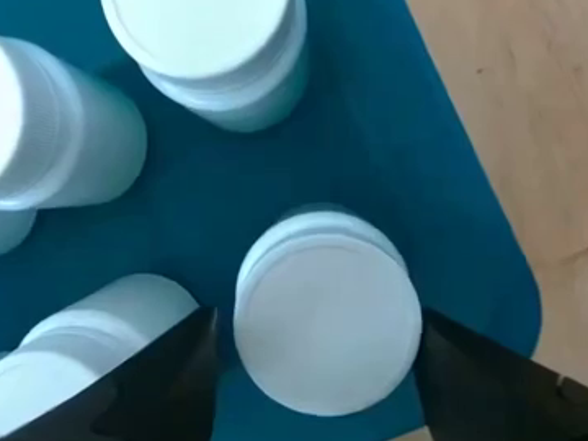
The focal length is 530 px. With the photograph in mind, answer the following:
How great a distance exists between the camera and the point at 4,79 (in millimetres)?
102

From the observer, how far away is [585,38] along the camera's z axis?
0.552 feet

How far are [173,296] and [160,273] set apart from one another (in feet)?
0.075

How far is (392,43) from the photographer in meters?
0.170

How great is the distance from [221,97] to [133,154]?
57mm

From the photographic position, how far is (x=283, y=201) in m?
0.175

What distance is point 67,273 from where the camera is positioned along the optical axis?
17.9 centimetres

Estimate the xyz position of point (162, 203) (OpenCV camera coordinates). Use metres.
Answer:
(-0.044, -0.006, 0.176)

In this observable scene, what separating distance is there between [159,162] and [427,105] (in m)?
0.089

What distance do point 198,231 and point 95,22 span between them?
0.249 ft

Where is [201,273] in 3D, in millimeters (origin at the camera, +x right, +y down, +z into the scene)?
(-31, 18, 177)

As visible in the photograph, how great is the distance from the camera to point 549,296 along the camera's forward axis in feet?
0.569

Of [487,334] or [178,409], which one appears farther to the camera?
[487,334]

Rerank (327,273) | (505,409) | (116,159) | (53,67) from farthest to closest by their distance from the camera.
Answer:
(116,159)
(53,67)
(327,273)
(505,409)

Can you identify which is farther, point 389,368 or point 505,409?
point 389,368

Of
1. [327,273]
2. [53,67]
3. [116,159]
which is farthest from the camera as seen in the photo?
[116,159]

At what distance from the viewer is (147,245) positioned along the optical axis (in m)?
0.177

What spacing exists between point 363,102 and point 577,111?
0.066 m

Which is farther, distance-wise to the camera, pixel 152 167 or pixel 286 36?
pixel 152 167

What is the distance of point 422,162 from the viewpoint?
0.172 meters

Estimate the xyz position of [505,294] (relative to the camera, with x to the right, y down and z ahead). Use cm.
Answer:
(6.8, 2.4, 17.4)

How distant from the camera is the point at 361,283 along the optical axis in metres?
0.092

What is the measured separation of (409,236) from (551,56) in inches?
2.77
